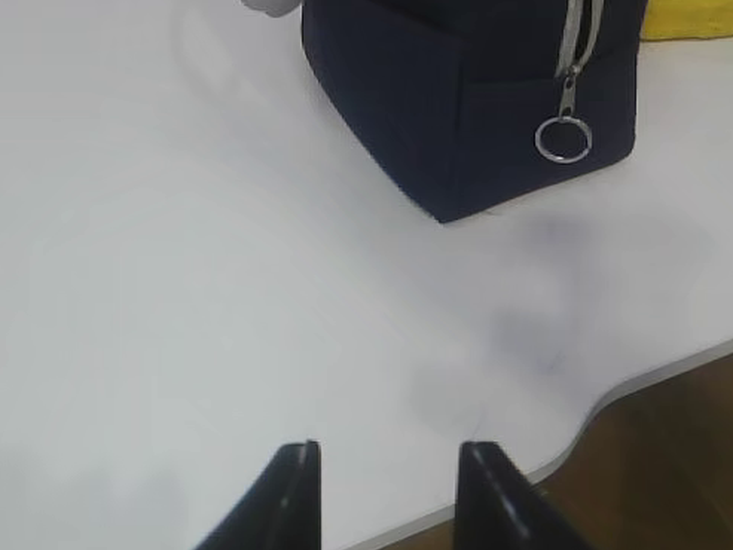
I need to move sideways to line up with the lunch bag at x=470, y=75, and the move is 44 millimeters to the right.
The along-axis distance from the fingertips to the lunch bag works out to 291 millimeters.
